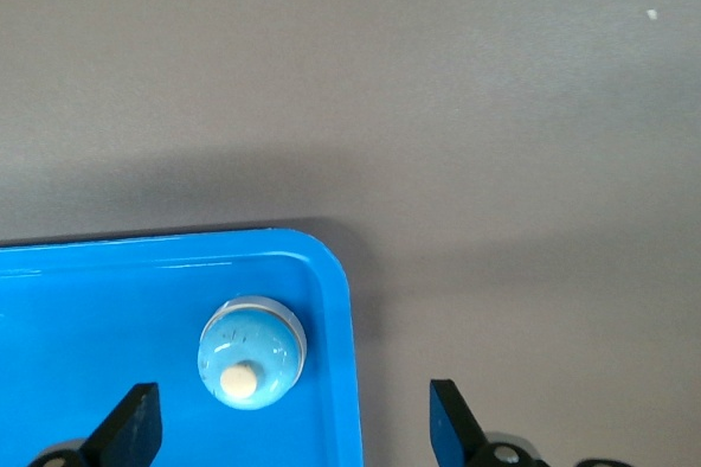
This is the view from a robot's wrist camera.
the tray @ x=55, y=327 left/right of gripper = left
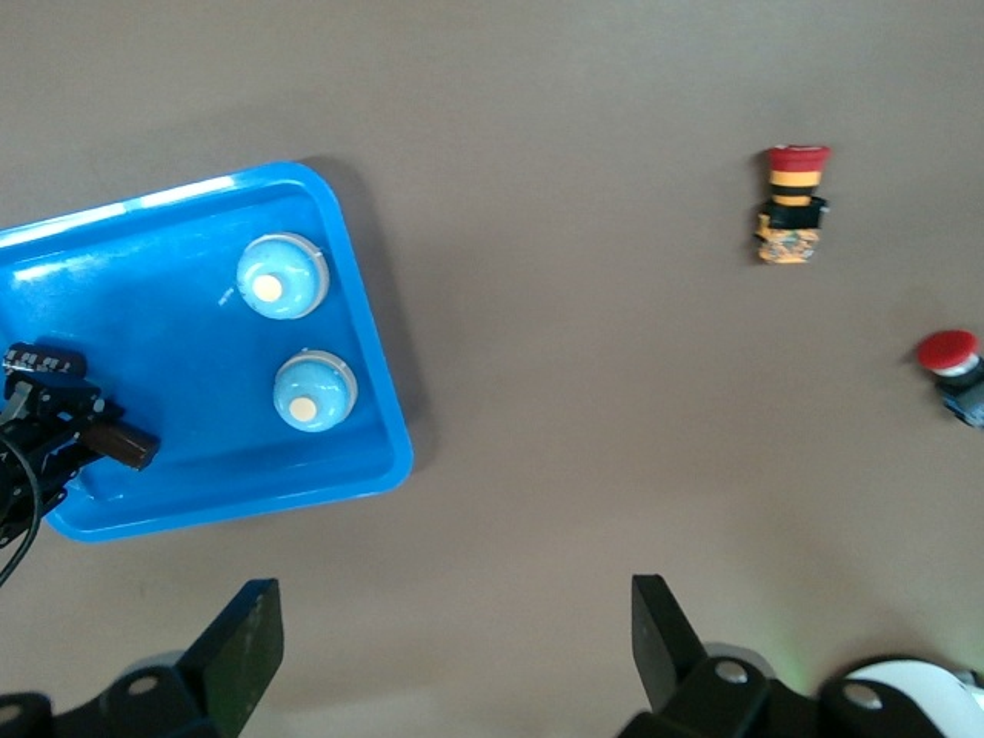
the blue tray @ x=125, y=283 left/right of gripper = left
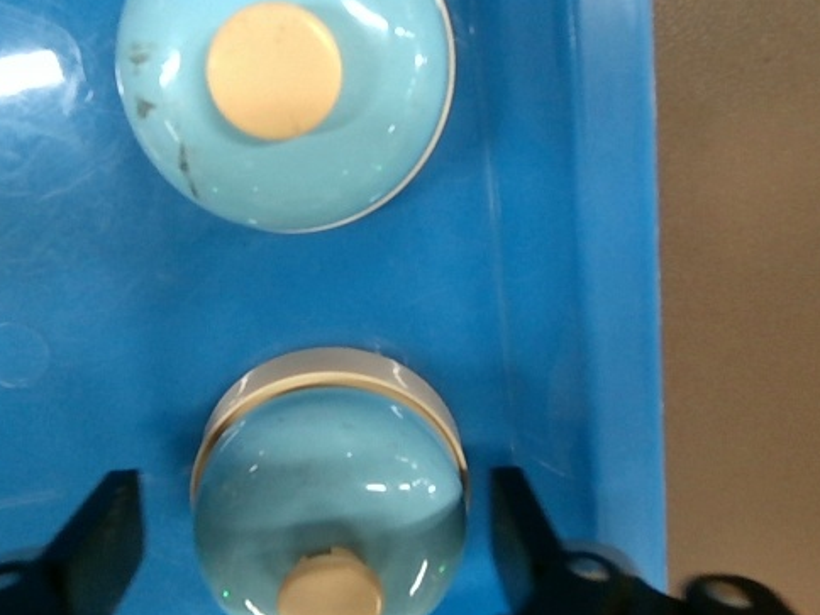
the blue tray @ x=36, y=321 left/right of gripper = left
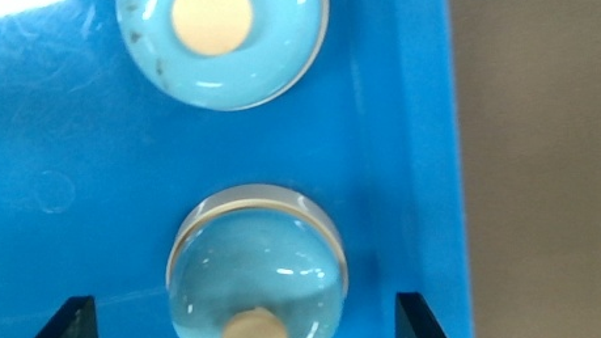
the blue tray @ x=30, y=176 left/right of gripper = left
